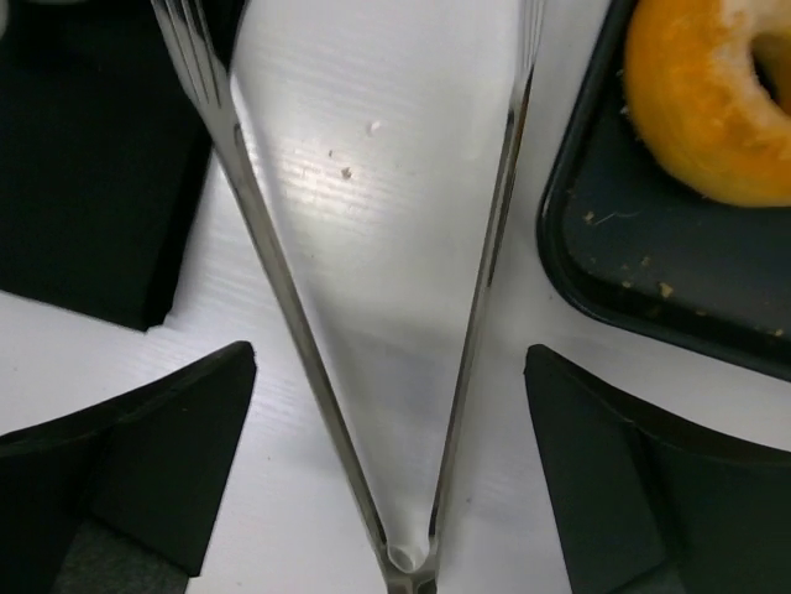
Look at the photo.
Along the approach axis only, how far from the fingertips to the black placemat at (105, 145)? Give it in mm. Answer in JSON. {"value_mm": 80}
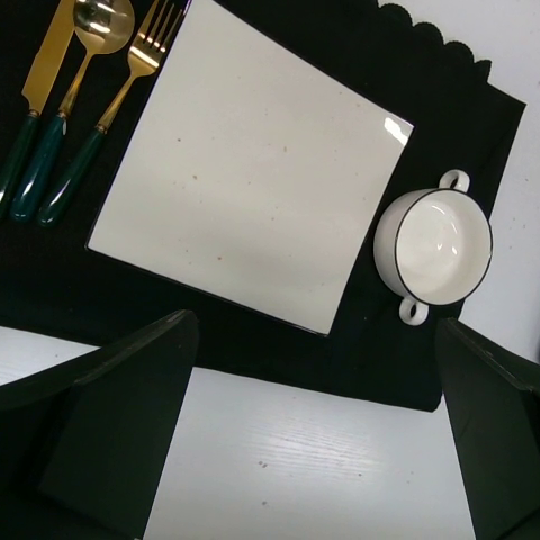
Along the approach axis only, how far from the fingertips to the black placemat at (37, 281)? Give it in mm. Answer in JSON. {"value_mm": 120}
